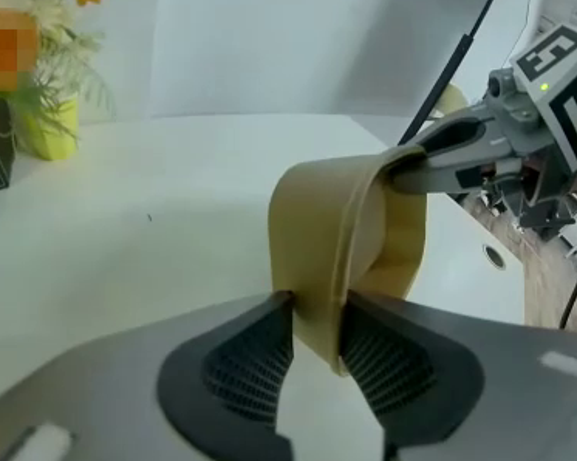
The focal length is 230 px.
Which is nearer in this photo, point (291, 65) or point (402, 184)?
point (402, 184)

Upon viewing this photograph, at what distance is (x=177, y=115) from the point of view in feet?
1.67

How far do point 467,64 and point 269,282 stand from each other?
4.794 feet

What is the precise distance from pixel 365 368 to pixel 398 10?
40.34 inches

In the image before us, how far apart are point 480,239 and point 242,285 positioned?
1.551ft

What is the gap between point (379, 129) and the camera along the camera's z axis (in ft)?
3.61

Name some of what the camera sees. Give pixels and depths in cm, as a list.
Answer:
- tan wall [345, 231]: 9.6 cm

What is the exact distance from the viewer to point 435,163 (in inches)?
6.18

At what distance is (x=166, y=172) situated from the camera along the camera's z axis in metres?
0.26

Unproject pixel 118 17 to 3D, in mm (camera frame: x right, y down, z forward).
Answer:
(-213, -234, 173)

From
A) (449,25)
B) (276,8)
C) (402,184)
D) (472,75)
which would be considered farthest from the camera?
(472,75)

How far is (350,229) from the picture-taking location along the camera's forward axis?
0.10m

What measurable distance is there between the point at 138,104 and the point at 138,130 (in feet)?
0.14

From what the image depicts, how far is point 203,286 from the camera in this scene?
19.6 cm

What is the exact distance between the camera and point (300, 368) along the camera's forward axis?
181mm

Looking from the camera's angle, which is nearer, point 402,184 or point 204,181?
point 402,184

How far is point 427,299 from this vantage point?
26.2 cm

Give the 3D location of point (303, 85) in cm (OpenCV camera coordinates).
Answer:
(4.3, -45.9, 64.9)
